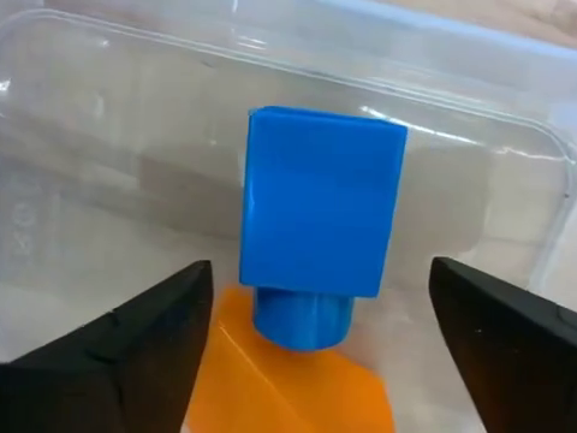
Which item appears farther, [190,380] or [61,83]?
[61,83]

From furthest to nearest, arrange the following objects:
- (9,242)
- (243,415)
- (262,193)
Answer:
(9,242) → (243,415) → (262,193)

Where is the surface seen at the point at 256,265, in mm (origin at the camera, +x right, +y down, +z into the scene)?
(-7, 11, 89)

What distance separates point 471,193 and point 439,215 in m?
0.01

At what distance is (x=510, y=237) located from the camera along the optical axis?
122 mm

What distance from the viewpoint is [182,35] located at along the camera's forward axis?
4.24 inches

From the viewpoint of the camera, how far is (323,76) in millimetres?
110

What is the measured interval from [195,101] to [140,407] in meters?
0.08

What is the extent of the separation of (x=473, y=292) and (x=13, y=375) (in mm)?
82

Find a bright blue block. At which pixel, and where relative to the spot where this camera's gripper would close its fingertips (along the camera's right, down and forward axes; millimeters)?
(321, 217), offset (-5, -18, -24)

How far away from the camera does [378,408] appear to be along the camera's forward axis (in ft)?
0.38

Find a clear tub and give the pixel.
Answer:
[31,181]

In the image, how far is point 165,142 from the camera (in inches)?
4.60

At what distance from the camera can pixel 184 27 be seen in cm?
10.7

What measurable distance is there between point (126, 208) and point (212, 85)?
47mm

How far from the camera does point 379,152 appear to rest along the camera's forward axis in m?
0.08

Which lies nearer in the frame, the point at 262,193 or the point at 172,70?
the point at 262,193

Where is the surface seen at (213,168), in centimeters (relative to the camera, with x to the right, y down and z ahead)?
(-2.3, -1.4, 11.9)

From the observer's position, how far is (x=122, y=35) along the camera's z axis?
0.11 m
